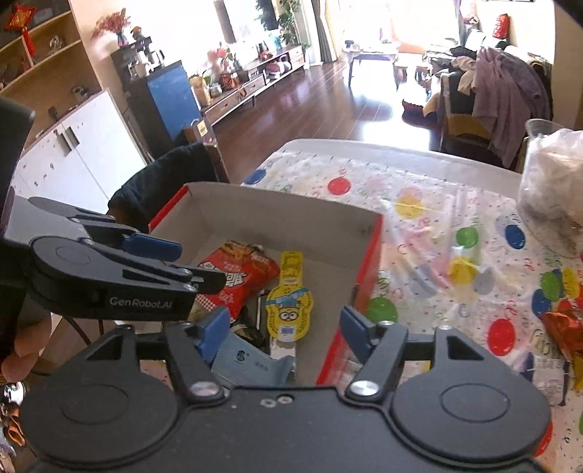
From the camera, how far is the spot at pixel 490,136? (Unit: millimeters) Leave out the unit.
1299
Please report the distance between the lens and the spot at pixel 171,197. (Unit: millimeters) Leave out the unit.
628
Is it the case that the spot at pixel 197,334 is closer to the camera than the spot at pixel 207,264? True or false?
True
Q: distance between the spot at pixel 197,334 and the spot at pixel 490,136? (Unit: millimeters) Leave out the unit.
1987
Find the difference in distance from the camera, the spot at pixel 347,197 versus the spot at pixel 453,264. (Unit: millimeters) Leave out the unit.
125
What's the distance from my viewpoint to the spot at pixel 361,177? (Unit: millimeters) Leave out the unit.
469
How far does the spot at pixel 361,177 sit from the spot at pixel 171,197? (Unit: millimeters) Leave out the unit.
450
